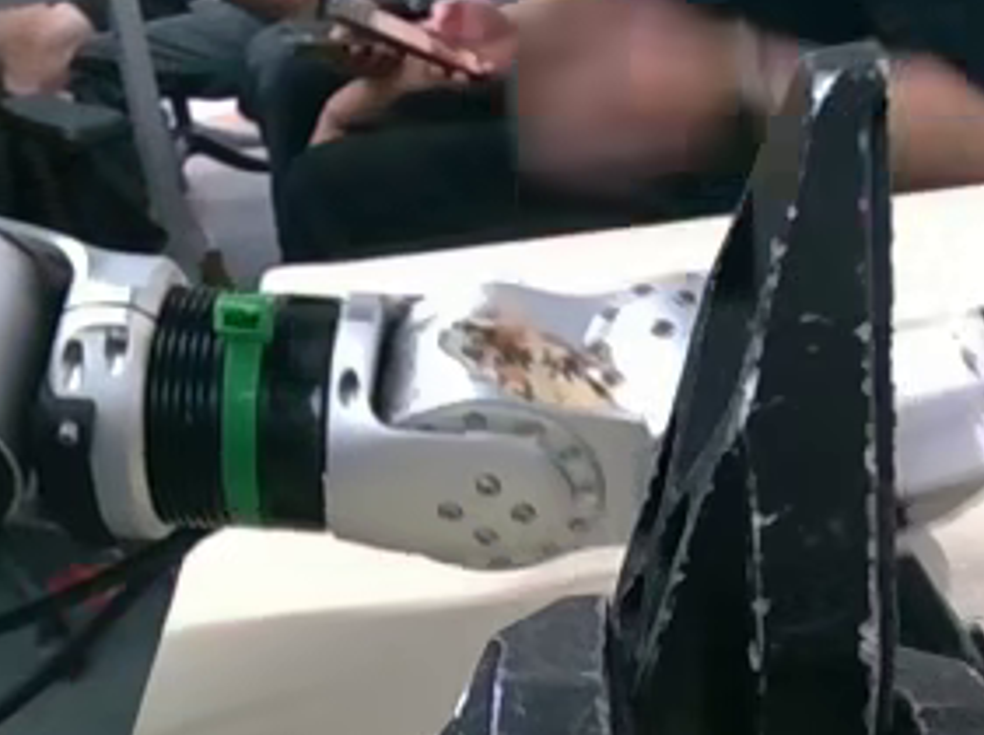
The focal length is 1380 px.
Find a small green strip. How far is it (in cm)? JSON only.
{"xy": [246, 313], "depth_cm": 30.0}
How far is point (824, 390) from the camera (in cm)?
7.6
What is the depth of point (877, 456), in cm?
7.6
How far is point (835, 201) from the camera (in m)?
0.078
